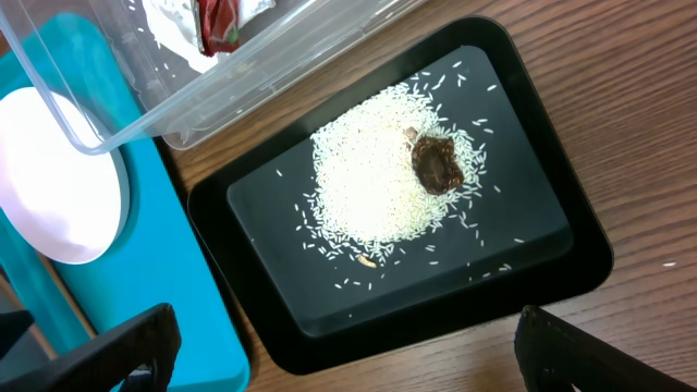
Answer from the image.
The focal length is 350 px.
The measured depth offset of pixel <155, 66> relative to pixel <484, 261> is 0.041 m.
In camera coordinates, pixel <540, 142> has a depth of 0.240 m.
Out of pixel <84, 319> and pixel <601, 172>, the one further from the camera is pixel <84, 319>.
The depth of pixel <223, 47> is 0.264 m.
